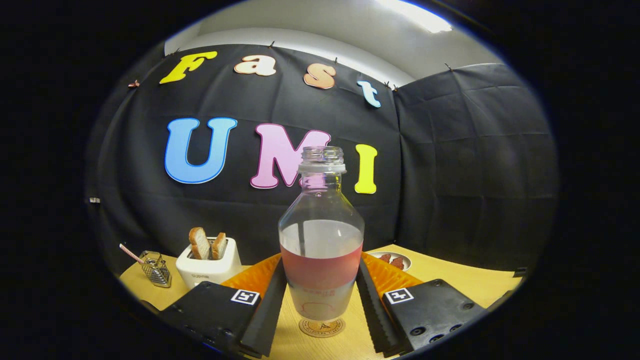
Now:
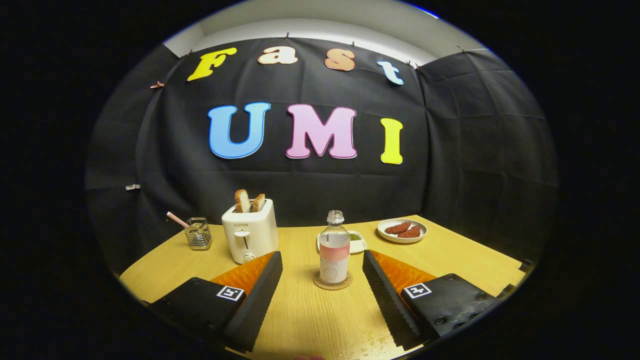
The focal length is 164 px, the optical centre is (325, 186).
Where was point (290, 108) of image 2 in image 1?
[259, 127]
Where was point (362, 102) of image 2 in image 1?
[338, 125]
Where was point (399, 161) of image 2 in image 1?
[372, 190]
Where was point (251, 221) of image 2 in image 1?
[211, 273]
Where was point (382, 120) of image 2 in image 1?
[357, 146]
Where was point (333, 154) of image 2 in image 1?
[303, 184]
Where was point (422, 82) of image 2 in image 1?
[398, 105]
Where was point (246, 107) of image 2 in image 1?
[210, 122]
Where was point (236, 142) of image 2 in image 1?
[194, 164]
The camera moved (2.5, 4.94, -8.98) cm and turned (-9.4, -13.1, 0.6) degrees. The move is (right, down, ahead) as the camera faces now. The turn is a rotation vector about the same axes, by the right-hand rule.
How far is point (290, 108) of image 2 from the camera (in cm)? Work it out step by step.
Same point in image 1: (259, 127)
Lens distortion: too large to triangulate
Estimated depth ≈ 68.2 cm
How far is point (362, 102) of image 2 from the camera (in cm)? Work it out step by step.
Same point in image 1: (338, 125)
Lens distortion: too large to triangulate
Estimated depth ≈ 79.1 cm
